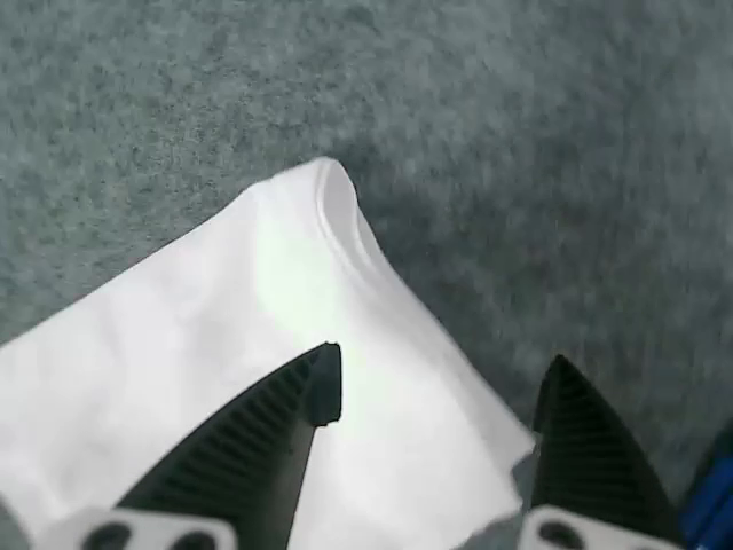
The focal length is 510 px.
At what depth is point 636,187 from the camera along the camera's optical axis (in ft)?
0.678

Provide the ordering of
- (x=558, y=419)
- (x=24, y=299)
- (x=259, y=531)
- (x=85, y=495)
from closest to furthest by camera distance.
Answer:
(x=259, y=531), (x=558, y=419), (x=85, y=495), (x=24, y=299)

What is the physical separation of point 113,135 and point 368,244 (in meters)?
0.109

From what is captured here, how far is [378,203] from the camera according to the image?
0.205 m

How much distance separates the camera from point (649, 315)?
0.670 ft

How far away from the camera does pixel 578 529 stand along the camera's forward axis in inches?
2.83

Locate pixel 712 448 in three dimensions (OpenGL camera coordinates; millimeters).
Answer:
(131, -68, -202)

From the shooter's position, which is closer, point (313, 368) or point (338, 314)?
point (313, 368)

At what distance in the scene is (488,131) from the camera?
0.679 feet

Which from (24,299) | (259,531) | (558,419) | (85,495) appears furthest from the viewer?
(24,299)

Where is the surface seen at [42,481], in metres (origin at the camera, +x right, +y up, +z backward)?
(-0.115, -0.071, -0.177)

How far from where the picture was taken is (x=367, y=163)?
0.206 metres

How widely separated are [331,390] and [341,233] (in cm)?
8.8

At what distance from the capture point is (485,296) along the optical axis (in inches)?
8.03

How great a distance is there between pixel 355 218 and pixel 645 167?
11.7cm

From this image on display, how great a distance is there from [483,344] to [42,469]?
0.539 feet

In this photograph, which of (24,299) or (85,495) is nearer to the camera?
(85,495)

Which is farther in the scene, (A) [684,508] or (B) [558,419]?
(A) [684,508]

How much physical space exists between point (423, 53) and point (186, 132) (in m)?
0.100

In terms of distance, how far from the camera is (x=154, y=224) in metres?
0.204

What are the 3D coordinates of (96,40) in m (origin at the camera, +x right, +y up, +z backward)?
(-0.112, 0.093, -0.206)

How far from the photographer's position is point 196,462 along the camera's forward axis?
0.088m

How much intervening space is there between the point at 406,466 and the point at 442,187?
10.7cm
